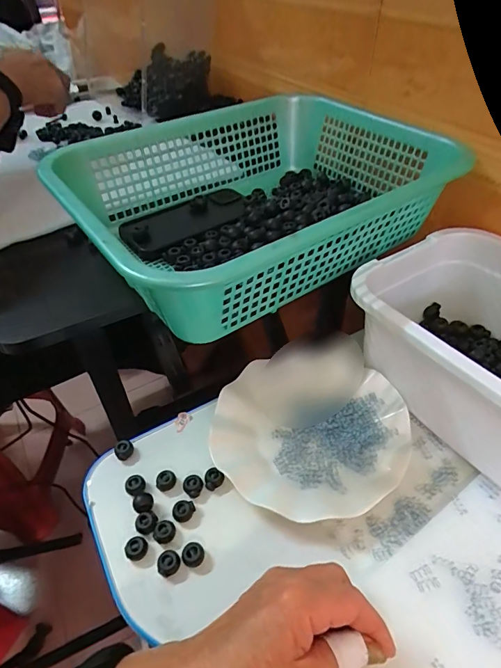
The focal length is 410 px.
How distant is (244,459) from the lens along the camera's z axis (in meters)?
0.391

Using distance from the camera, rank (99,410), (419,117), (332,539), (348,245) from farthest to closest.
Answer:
1. (99,410)
2. (419,117)
3. (348,245)
4. (332,539)

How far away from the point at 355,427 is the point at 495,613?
16.9 centimetres

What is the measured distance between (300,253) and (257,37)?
0.626m

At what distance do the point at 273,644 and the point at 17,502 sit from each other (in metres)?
0.852

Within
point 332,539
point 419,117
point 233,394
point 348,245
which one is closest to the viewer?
point 332,539

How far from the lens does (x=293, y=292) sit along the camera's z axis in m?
0.395

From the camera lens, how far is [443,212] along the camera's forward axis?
1.608 feet

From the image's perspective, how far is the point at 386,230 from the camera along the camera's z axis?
0.426 metres

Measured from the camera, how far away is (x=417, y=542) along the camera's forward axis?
33.6cm

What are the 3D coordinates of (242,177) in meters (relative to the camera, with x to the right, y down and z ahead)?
(-0.011, -0.225, 0.594)

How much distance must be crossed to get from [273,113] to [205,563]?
0.552 metres

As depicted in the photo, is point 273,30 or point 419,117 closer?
point 419,117

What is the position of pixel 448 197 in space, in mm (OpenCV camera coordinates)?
(229, -157, 478)

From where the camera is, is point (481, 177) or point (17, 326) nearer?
point (17, 326)

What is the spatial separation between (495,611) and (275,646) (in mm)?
179

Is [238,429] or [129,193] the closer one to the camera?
[238,429]

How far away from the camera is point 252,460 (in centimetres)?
39.3

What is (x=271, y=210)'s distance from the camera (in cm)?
49.4

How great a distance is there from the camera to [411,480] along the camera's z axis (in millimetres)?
382

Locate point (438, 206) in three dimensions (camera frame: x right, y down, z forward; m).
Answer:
(0.220, -0.149, 0.484)

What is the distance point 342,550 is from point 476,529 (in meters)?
0.111

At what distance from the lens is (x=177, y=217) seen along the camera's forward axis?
1.724ft
